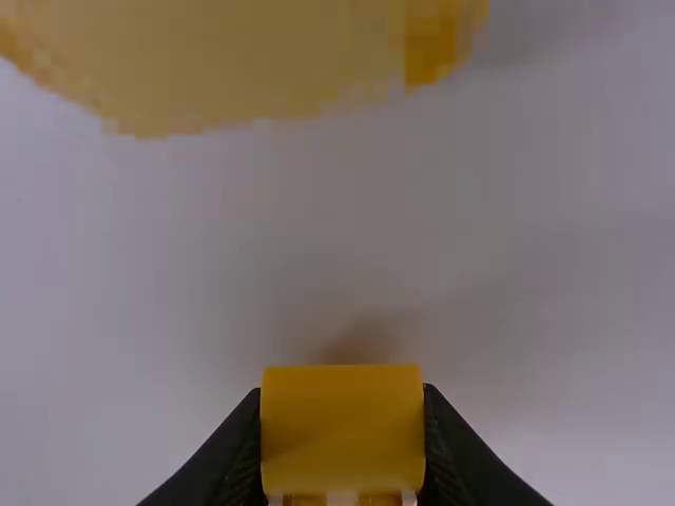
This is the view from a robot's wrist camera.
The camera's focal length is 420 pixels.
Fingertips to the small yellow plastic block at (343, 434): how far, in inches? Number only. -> 0.7
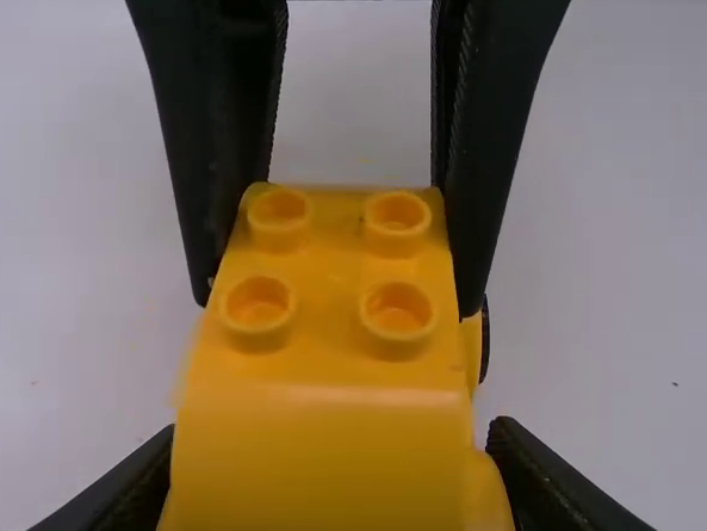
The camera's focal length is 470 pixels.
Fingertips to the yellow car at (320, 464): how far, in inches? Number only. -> 1.7
